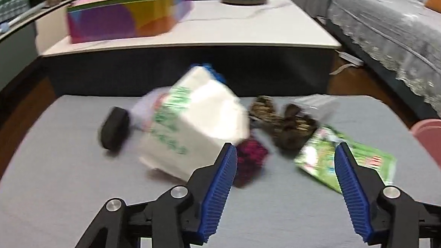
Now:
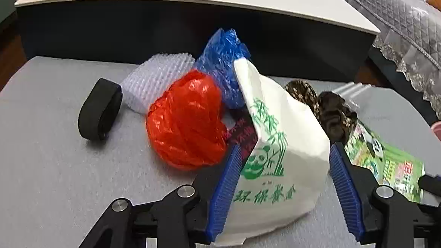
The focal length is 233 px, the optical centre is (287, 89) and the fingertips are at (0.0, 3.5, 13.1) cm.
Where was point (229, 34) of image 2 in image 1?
[205, 67]
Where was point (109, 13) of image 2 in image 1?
[116, 59]
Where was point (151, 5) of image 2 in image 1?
[147, 51]
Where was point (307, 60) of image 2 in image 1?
[283, 80]
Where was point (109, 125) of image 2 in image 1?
[121, 139]
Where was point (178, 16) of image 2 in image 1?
[170, 57]
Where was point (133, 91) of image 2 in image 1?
[139, 115]
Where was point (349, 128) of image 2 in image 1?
[306, 131]
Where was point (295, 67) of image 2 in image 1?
[274, 87]
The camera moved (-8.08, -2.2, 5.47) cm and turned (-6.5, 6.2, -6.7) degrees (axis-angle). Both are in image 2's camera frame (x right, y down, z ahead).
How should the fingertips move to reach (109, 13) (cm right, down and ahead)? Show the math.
Match in image 1: (116, 59)
Lens distortion: too large to triangulate
Depth by eye: about 21.3 cm
Right of the camera: about -21.9 cm
Down from the camera: about -9.4 cm
From the fingertips = (right, down, depth) - fingertips = (-21.9, -9.4, 21.3) - (0.0, 3.5, 13.1) = (-21.9, -12.9, 8.2) cm
Between the fingers? no
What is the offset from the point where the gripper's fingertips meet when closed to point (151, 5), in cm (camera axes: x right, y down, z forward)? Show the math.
Match in image 1: (147, 51)
Lens distortion: too large to triangulate
Depth by eye: about 22.6 cm
Right of the camera: about -15.9 cm
Down from the camera: about -9.8 cm
From the fingertips = (right, down, depth) - fingertips = (-15.9, -9.8, 22.6) - (0.0, 3.5, 13.1) = (-15.9, -13.3, 9.5) cm
Between the fingers? no
